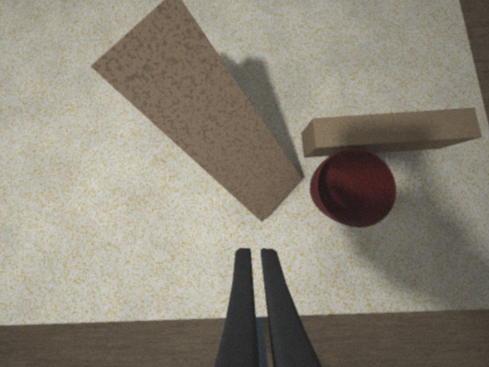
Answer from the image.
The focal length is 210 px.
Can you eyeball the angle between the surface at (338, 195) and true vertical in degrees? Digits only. 90
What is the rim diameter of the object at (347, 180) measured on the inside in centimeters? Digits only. 8.6
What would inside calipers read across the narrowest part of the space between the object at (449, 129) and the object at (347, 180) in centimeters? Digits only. 0.6
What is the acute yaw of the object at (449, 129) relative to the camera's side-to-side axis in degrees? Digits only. 4
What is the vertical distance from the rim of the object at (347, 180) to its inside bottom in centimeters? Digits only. 6.6
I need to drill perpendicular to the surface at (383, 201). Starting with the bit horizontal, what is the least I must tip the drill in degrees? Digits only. 5
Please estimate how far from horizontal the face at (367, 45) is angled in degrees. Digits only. 0
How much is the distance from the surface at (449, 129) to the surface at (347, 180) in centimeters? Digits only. 12.8
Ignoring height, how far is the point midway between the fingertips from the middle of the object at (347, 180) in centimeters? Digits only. 12.5
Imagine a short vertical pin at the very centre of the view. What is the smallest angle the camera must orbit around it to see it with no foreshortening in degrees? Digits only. 85
